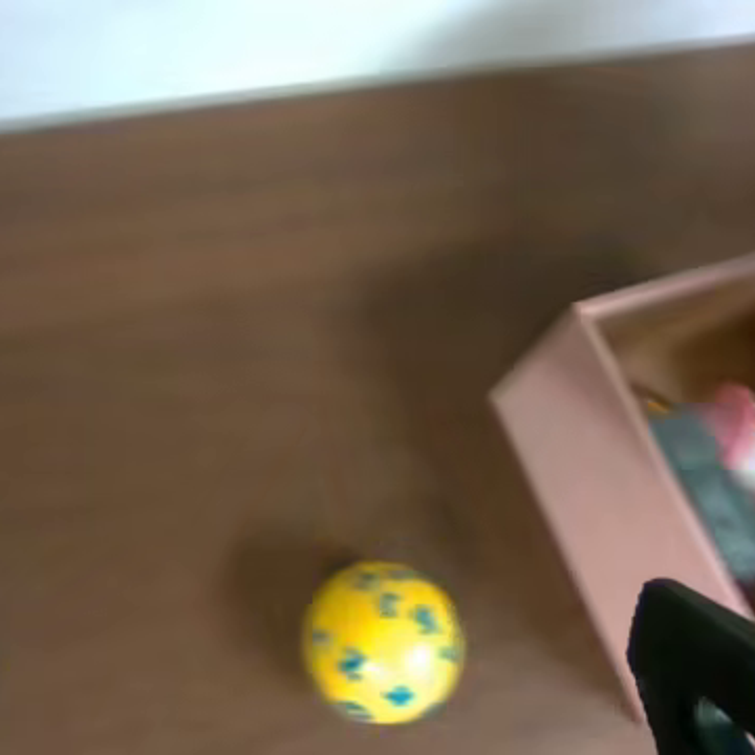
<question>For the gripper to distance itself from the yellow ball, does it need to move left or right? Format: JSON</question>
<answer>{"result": "left"}</answer>
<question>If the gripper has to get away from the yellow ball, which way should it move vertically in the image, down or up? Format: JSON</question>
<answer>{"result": "up"}</answer>
